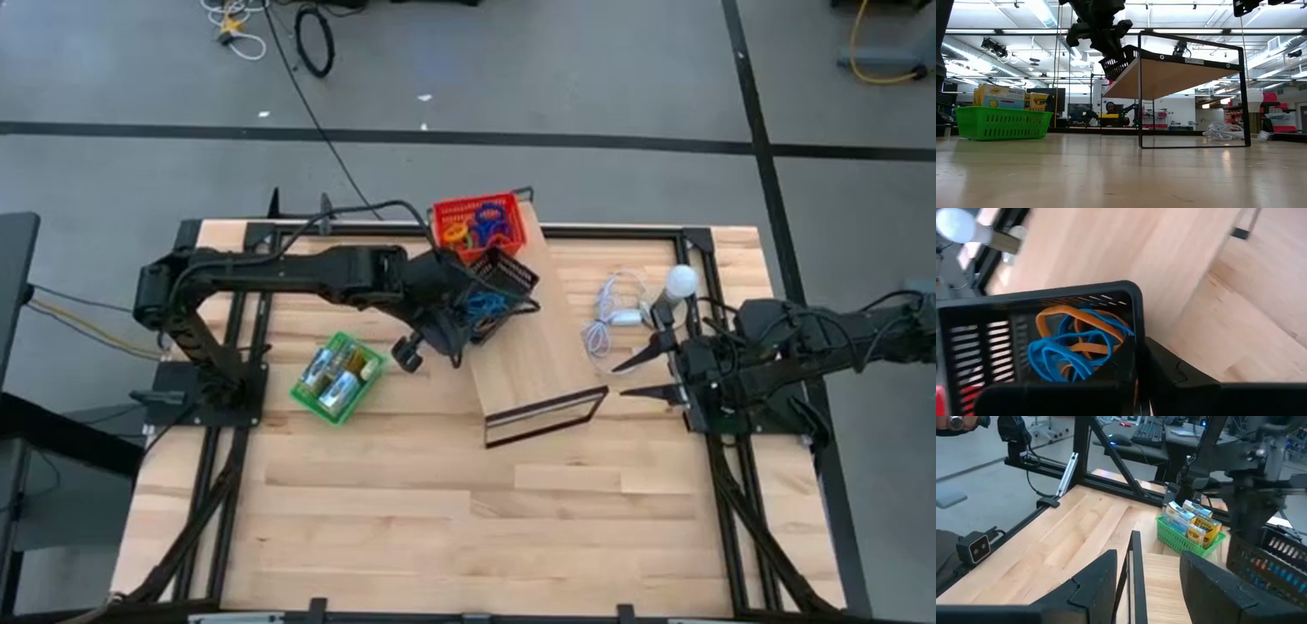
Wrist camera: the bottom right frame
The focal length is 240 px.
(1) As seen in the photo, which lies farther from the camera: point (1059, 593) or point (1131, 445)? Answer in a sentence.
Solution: Point (1131, 445) is further away.
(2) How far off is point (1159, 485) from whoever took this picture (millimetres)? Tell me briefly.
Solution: Close to 899mm.
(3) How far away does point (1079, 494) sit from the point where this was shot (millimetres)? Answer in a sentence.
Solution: That's 749mm.
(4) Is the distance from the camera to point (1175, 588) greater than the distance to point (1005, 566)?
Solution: Nope.
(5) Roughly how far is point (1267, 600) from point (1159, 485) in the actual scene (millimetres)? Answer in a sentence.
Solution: It comes to 860mm.
